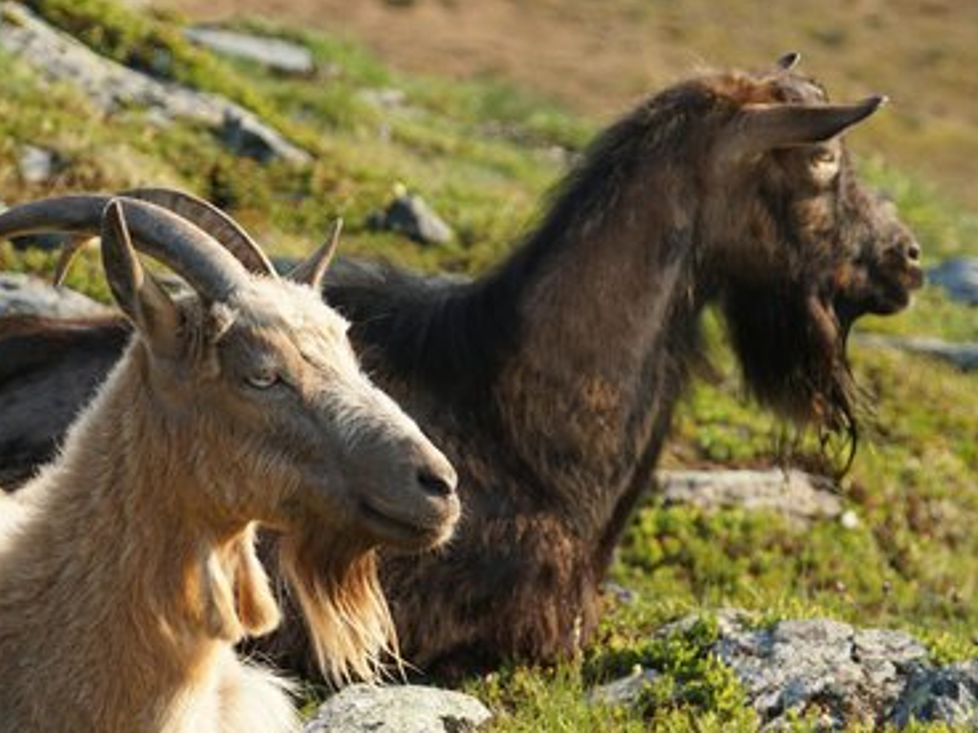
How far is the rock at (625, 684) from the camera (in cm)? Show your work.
Opposite edges: (596, 702), (656, 670)
True span ~ 33.2 cm
Span in pixels = sqrt((656 - 596)**2 + (702 - 670)**2) = 68 px
Focal length ~ 1990 px
Distance from the camera = focal length * true span / span in pixels = 1990 * 33.2 / 68 = 971.6 cm
